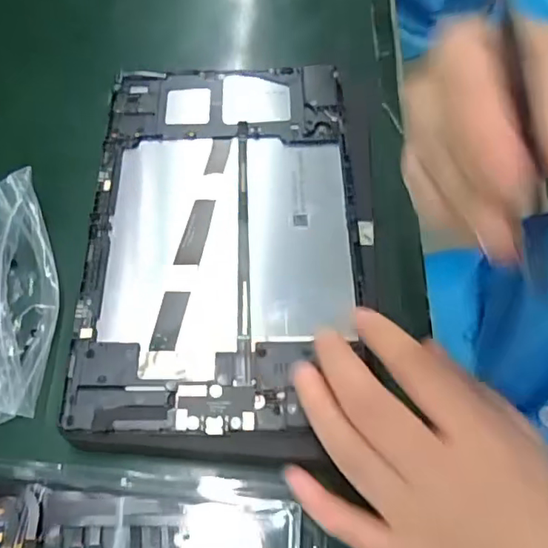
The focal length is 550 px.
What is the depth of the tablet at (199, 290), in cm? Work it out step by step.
Edges: (221, 71), (223, 460)
Actual size ≈ 21.5 cm
Apparent size = √((223 - 221)² + (460 - 71)²) = 389 px
Depth = focal length × actual size / apparent size = 550 × 21.5 / 389 = 30.4 cm
